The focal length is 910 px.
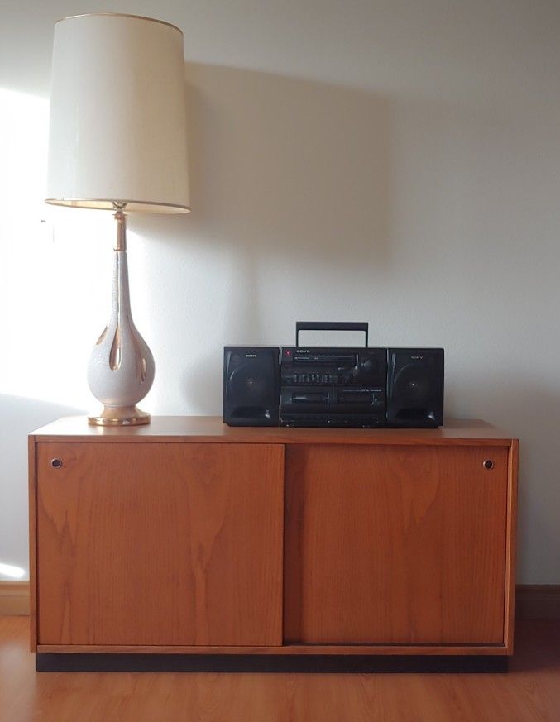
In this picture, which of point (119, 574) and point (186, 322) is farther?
point (186, 322)

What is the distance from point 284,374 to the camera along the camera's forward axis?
2.46 meters

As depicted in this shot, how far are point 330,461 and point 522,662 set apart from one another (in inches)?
30.9

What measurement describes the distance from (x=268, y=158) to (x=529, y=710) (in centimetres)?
166

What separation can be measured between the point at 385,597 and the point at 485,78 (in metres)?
1.53

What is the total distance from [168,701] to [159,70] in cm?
158

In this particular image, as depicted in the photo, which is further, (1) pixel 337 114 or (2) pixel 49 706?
(1) pixel 337 114

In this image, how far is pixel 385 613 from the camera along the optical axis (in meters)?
2.36

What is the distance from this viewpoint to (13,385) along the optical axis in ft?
9.08

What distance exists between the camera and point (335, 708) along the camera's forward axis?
7.18 feet

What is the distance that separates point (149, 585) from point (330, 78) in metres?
1.54

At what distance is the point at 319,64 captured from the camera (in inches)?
107

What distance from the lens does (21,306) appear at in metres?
2.75

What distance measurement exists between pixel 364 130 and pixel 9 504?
1557 mm

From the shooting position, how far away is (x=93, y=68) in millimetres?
2303

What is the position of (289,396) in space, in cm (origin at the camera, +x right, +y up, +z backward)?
(2, -10, -246)

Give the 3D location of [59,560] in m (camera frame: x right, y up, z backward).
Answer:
(-0.56, -0.51, -2.32)

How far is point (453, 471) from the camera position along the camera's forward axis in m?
2.33

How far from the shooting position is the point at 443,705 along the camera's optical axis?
87.0 inches

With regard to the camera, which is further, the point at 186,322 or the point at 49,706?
the point at 186,322

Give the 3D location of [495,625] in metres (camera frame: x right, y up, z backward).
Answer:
(0.56, -0.68, -2.37)
